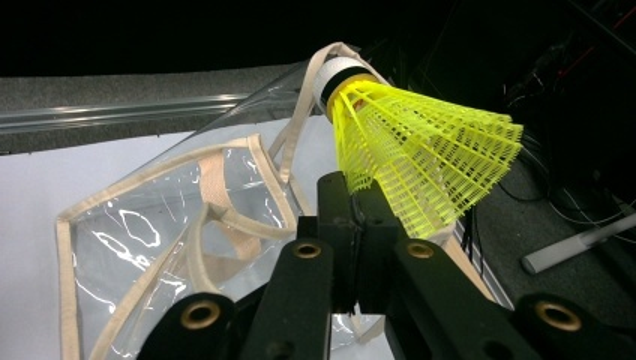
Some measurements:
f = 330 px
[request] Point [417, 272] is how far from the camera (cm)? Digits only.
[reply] 6.5
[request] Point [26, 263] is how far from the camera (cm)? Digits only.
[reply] 29.3
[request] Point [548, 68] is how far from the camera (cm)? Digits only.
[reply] 145.0
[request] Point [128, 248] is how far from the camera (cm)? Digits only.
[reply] 31.8
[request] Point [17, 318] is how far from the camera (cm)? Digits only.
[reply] 27.0
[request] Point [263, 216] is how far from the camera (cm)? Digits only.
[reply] 37.8
